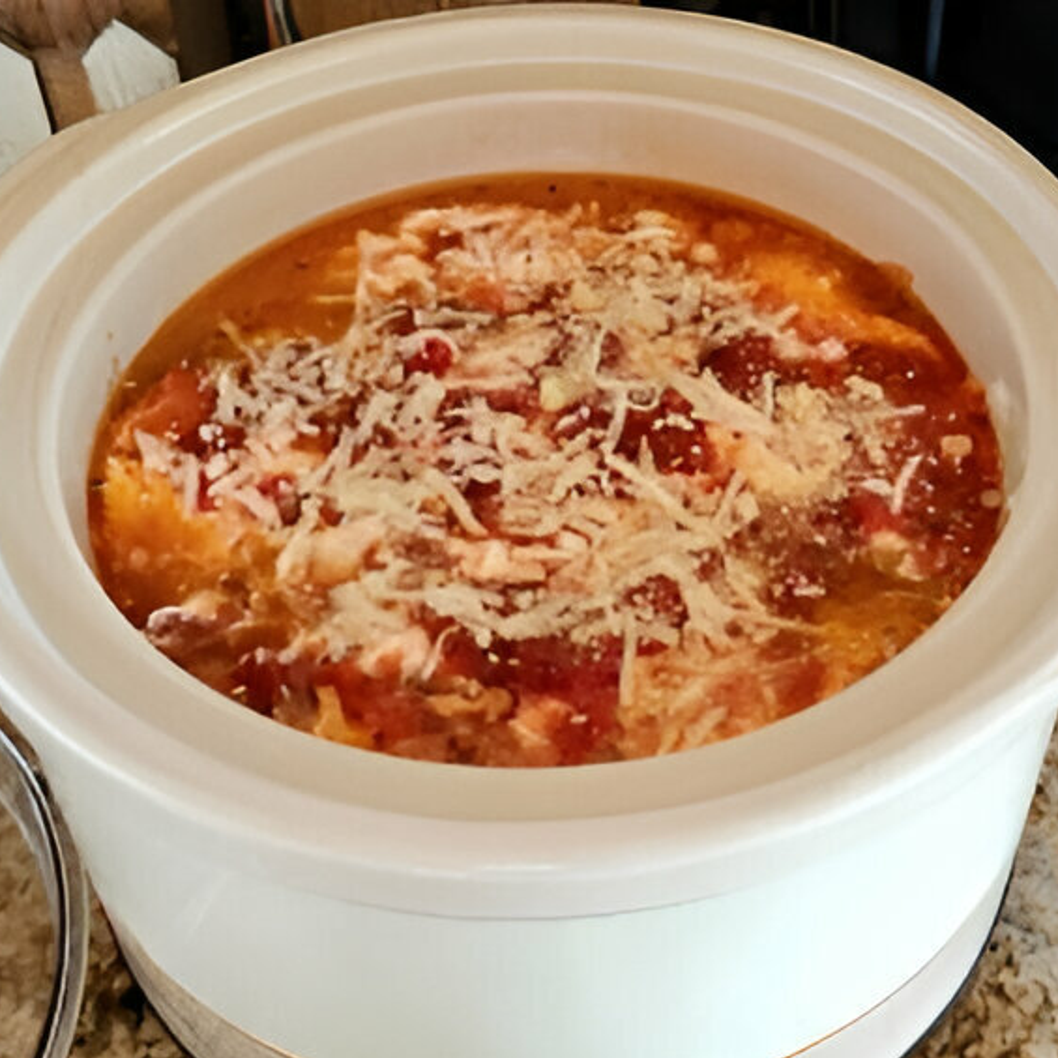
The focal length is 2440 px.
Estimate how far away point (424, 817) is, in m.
0.508
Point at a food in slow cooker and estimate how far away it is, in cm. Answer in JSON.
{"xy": [542, 470], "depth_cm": 63.7}
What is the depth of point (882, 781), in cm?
51.4
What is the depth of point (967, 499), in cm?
63.8
